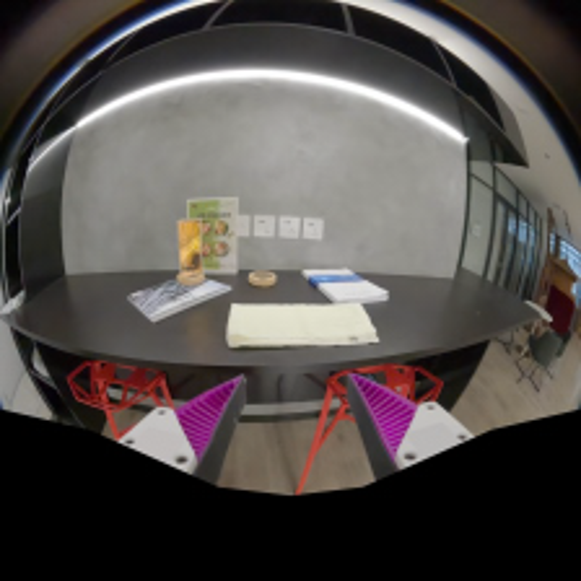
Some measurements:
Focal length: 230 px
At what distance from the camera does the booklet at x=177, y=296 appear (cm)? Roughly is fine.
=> The booklet at x=177, y=296 sits about 64 cm away.
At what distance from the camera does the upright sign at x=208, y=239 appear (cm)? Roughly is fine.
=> The upright sign at x=208, y=239 sits about 84 cm away.
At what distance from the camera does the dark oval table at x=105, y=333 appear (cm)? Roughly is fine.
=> The dark oval table at x=105, y=333 sits about 43 cm away.
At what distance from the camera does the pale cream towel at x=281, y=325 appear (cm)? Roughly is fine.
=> The pale cream towel at x=281, y=325 sits about 53 cm away.
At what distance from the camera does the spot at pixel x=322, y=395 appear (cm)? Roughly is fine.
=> The spot at pixel x=322, y=395 sits about 134 cm away.
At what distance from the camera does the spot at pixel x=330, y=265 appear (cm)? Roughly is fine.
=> The spot at pixel x=330, y=265 sits about 101 cm away.
